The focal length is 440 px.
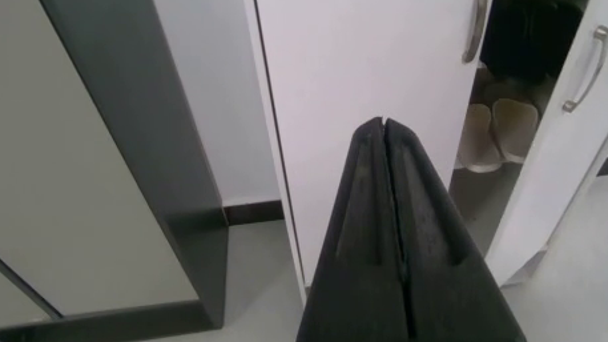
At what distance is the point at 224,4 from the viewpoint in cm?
73.4

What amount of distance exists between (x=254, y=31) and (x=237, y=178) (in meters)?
0.67

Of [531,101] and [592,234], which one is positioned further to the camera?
[592,234]

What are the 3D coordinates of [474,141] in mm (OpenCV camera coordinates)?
(312, -53, 780)

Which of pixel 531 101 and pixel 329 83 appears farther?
pixel 531 101

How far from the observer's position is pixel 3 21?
0.43 m

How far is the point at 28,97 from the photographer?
1.616 ft

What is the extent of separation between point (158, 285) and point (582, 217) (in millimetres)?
996

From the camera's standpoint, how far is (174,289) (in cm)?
83.4

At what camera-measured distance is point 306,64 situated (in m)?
0.48

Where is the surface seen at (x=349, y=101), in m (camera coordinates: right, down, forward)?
(0.055, -0.083, 0.526)

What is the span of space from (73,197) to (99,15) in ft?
0.80

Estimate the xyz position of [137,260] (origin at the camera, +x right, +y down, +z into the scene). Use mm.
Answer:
(-265, 143, 748)

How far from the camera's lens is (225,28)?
0.77m

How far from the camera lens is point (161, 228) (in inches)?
27.05

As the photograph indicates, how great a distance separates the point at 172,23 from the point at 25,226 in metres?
0.38

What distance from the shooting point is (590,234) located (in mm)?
1036

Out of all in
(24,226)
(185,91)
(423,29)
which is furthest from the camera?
(185,91)

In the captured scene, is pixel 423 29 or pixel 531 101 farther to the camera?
pixel 531 101

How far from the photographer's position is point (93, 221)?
0.66 meters

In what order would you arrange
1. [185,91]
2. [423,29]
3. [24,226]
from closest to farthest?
1. [423,29]
2. [24,226]
3. [185,91]

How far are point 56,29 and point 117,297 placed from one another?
55.0 cm

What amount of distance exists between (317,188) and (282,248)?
51.3 centimetres
